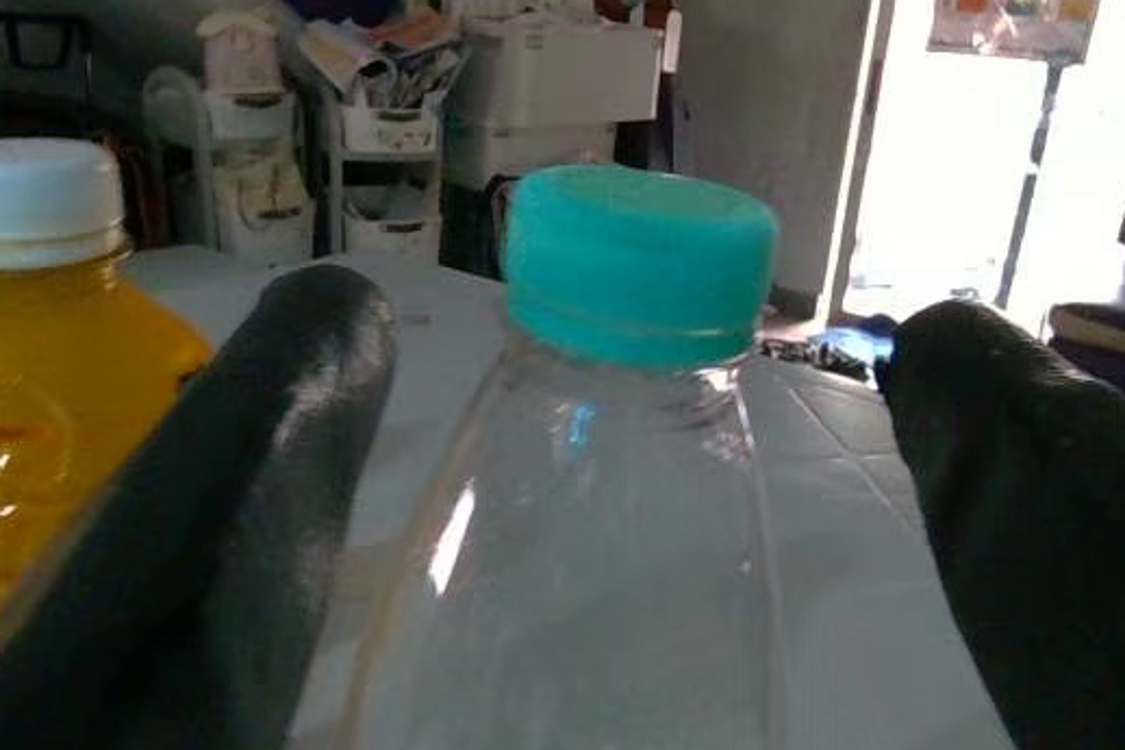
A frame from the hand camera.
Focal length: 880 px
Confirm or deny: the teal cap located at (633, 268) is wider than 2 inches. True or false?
false

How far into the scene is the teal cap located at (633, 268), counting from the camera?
3.2 inches

